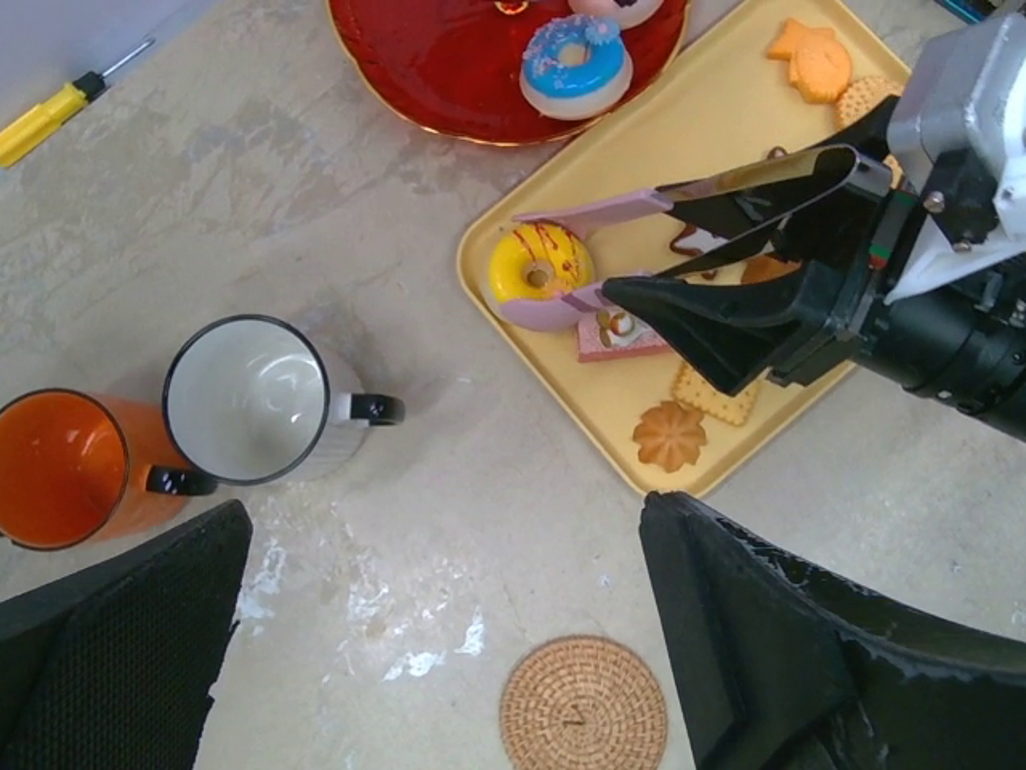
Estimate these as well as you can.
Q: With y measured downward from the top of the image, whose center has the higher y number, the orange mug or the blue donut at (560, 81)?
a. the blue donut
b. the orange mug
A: b
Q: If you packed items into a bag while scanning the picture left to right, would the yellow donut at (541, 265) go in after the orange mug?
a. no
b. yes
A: b
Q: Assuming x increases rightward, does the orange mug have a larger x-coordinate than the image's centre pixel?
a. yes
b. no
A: b
